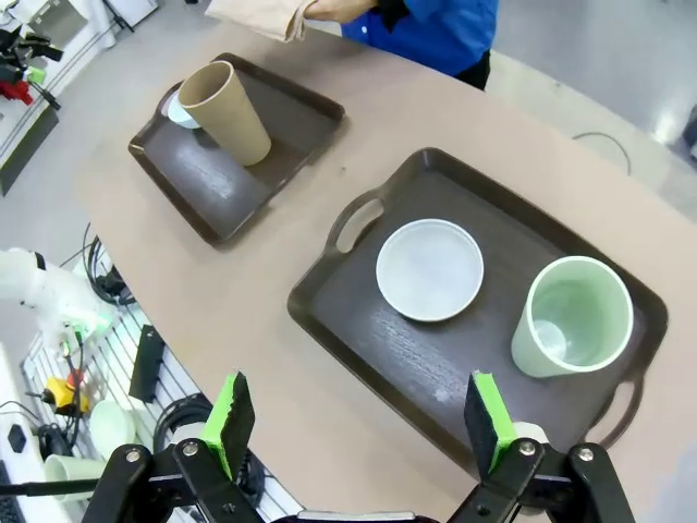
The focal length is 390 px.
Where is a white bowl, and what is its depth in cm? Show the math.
Location: (428, 270)
Opposite edges: (393, 307), (467, 232)
Size in pixels = sqrt((467 - 393)**2 + (307 - 232)**2) = 105 px
Actual size ~ 11.5 cm
Depth = focal length * actual size / size in pixels = 390 * 11.5 / 105 = 42.7 cm
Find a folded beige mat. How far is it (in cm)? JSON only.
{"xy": [256, 16], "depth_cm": 51.2}
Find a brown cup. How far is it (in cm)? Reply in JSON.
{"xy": [223, 111], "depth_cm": 47.0}
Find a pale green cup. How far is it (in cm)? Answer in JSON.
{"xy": [570, 316], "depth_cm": 36.1}
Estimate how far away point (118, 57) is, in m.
2.672
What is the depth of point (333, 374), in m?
0.456
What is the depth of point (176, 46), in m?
2.401
